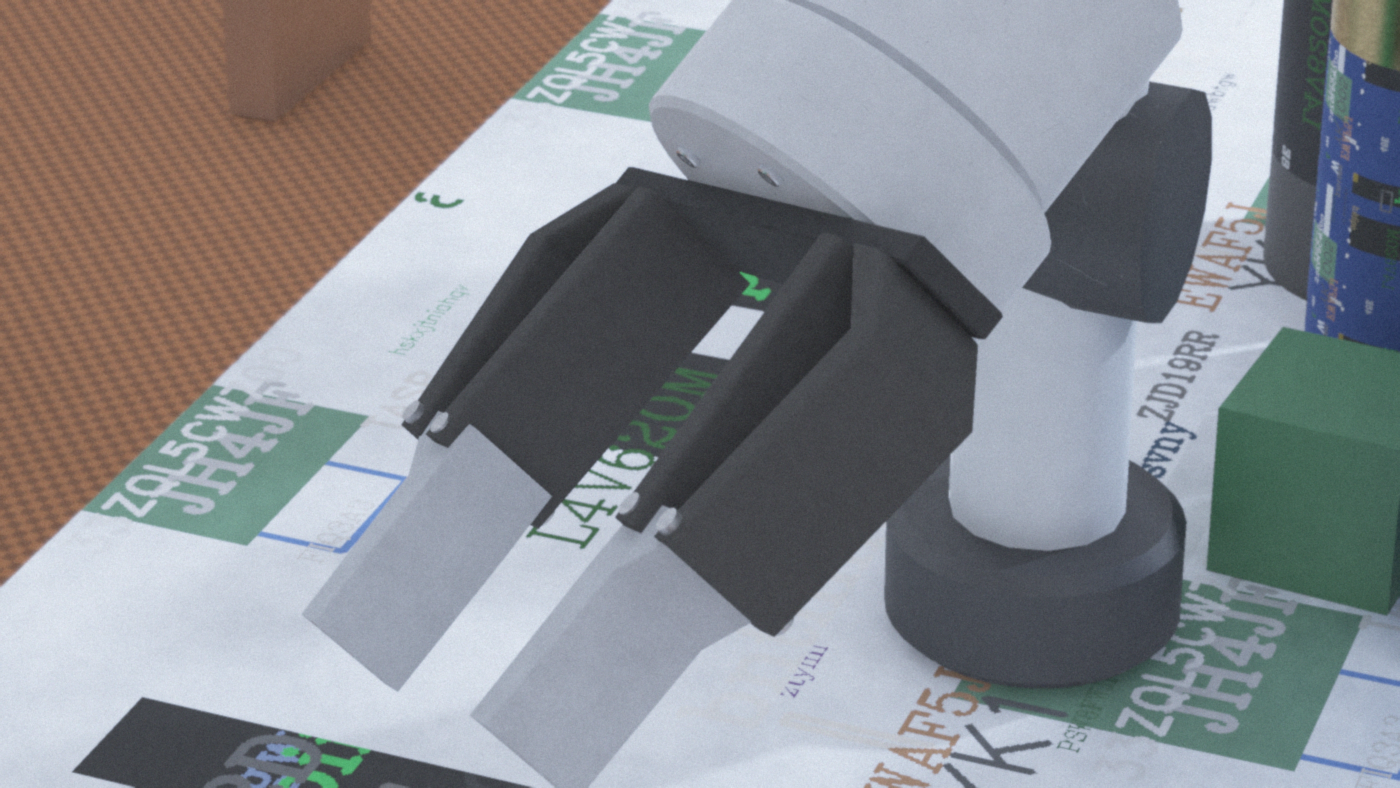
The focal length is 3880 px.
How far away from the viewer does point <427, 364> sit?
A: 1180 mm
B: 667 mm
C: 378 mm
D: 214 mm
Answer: A
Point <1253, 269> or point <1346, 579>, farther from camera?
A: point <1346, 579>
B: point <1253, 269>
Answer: B
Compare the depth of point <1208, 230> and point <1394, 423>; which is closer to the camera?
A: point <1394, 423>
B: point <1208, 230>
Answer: A
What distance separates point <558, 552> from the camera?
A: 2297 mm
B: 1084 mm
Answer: B
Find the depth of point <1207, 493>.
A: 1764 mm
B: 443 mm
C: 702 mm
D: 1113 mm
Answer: D
